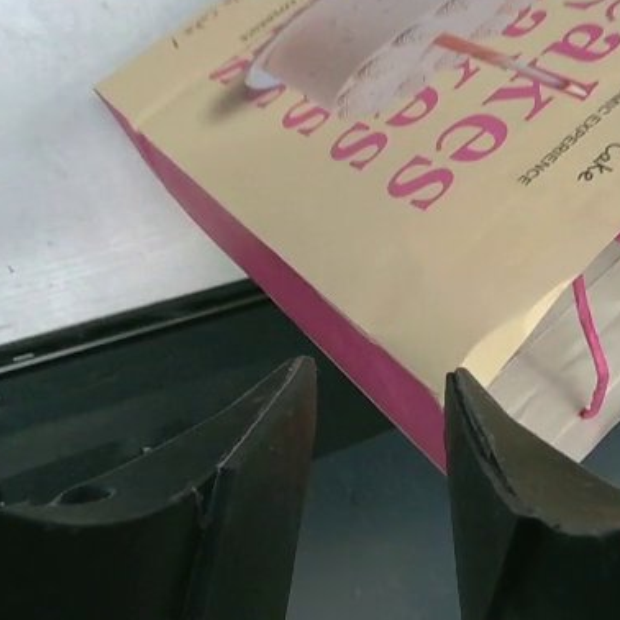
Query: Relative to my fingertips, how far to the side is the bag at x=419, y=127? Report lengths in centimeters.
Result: 1 centimeter to the right
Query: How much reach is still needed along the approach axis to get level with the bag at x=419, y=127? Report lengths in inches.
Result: 5 inches
